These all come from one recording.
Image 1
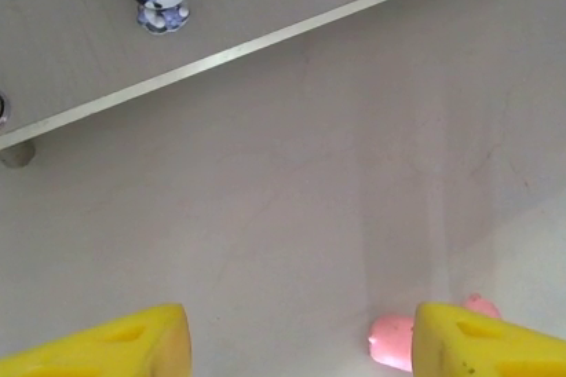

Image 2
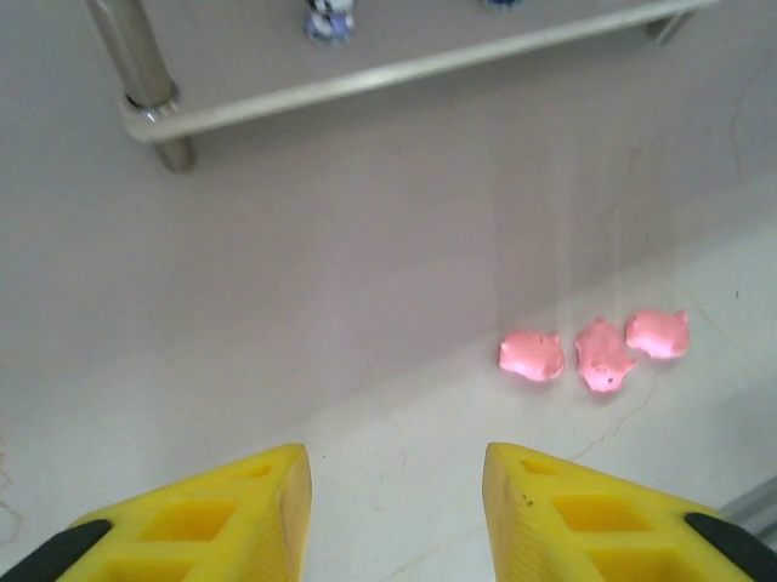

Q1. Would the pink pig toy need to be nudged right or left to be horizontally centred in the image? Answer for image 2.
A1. Left

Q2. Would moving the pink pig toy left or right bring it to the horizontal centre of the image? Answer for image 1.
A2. Left

